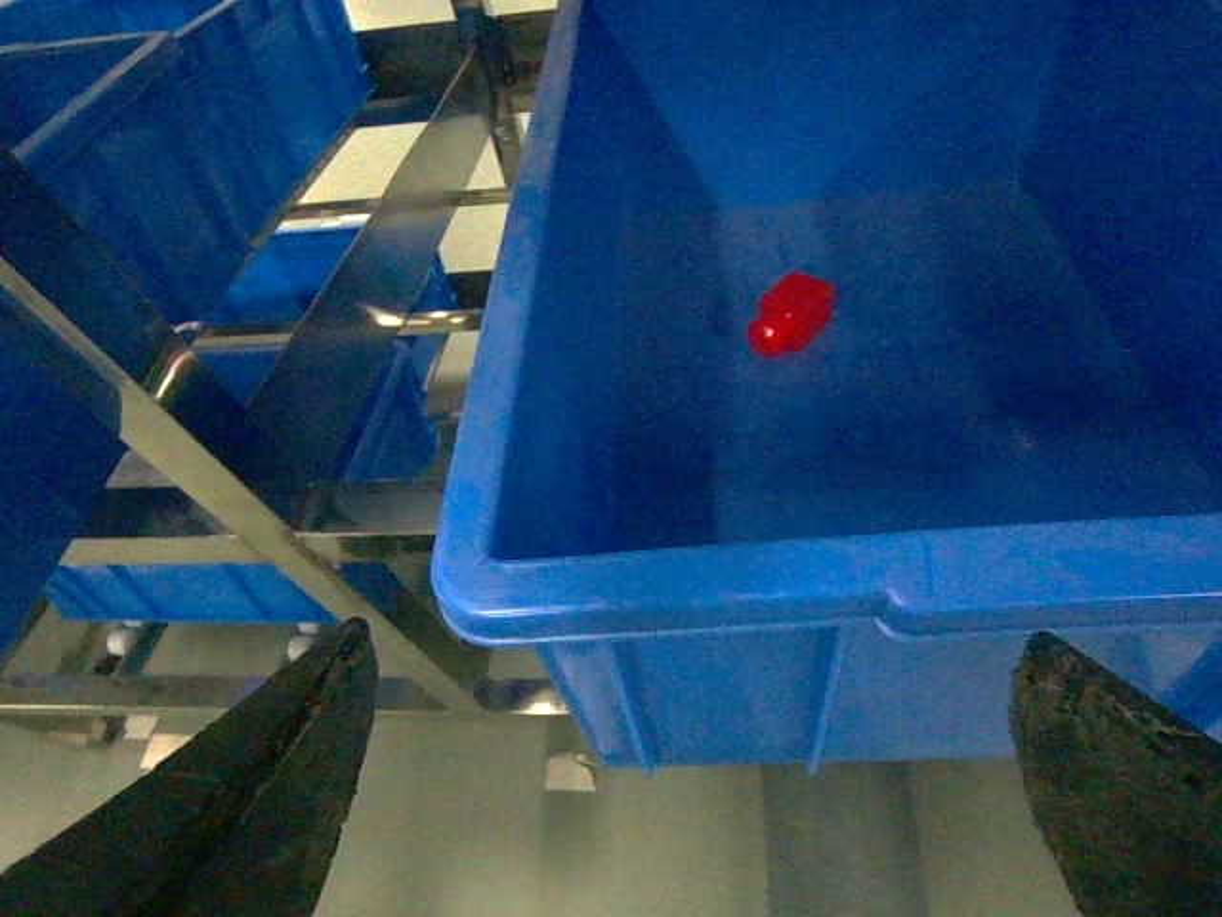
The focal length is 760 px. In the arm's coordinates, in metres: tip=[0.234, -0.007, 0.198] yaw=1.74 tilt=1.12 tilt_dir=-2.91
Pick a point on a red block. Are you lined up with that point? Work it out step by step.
Red block: pixel (787, 312)
Going straight down, the gripper lands at: (723, 875)
Offset right in the image ≈ 0.062 m
Offset up in the image ≈ 0.325 m
Image right, in the arm's axes = (cos(yaw), sin(yaw)) = (cos(1.74), sin(1.74)) = (-0.168, 0.986)
Image up, in the arm's axes = (-sin(yaw), cos(yaw)) = (-0.986, -0.168)
Move = offset right * image right + offset up * image up = 0.062 * (-0.168, 0.986) + 0.325 * (-0.986, -0.168) = (-0.331, 0.007) m
New position = tip + move = (0.234, -0.007) + (-0.331, 0.007) = (-0.097, 0.000) m
Distance to move = sqrt((-0.331)^2 + 0.007^2) = 0.331 m
Lined up (within 0.02 m)? 0.331 >= 0.02, so no
